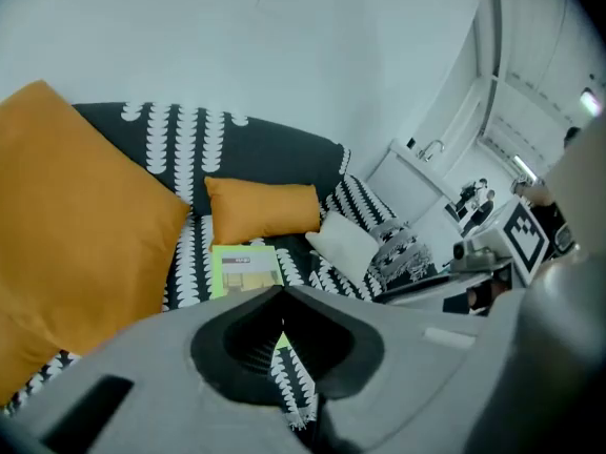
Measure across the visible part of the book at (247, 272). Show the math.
True size ≈ 16.4 cm
Endpoints: (211, 272), (280, 272)
Size in pixels = 280 − 211 = 69 px
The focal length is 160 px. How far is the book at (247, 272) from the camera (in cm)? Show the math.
Distance = focal length × true size ÷ size in pixels = 160 × 16.4 ÷ 69 = 38.0 cm
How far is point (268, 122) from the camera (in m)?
0.435
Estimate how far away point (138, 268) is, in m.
0.208
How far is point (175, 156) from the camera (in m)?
0.326
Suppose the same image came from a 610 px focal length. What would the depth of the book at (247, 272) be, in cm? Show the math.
Distance = focal length × true size ÷ size in pixels = 610 × 16.4 ÷ 69 = 145.0 cm
